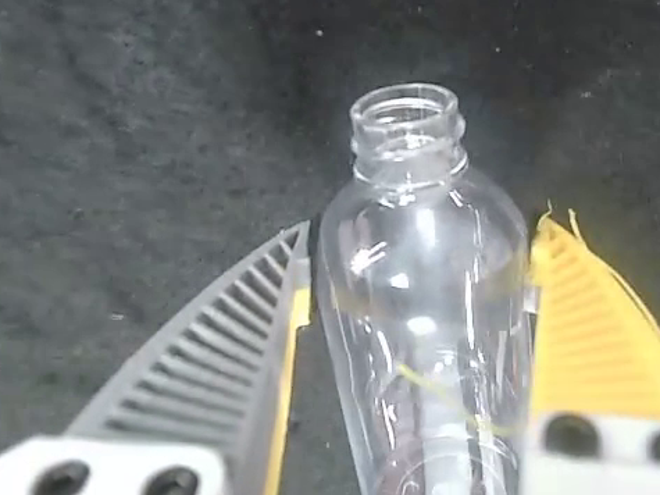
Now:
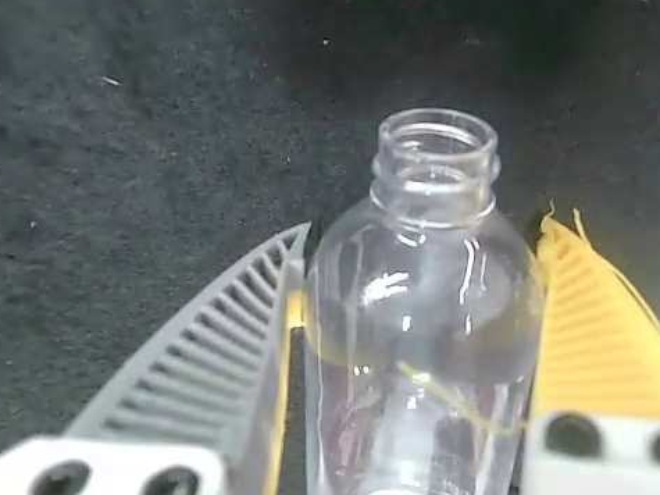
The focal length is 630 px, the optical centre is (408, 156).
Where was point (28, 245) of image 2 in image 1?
hidden
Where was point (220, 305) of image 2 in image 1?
on the gripper
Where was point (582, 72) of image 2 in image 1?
[557, 174]
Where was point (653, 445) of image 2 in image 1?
on the gripper
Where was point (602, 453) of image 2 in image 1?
on the gripper
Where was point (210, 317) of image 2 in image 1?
on the gripper
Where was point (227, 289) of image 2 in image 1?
on the gripper
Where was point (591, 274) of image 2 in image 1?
on the gripper
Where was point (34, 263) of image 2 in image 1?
hidden
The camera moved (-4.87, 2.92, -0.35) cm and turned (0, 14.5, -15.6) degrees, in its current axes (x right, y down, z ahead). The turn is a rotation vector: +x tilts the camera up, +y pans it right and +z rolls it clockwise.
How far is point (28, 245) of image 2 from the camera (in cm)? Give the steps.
Same point in image 1: hidden, so can't triangulate
Estimated depth: about 15.0 cm
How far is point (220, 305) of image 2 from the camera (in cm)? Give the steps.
Same point in image 1: it moves with the camera, so can't triangulate
Estimated depth: about 10.3 cm
